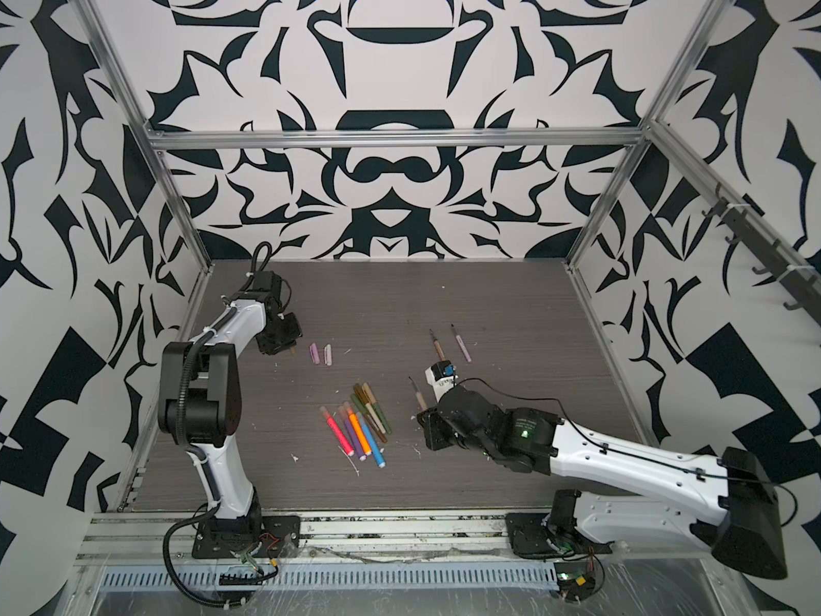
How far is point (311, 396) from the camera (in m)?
0.950
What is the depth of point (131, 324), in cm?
92.1
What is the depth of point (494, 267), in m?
1.256
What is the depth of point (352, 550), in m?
0.743
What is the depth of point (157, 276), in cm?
102.5
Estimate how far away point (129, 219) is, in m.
0.904
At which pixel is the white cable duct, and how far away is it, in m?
(291, 575), 0.716 m
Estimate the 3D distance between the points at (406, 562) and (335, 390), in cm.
38.4
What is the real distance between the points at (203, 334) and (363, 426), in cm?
45.2
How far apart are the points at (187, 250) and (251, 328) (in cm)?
66.6
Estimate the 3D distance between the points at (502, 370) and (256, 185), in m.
0.823
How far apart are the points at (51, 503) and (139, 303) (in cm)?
43.3
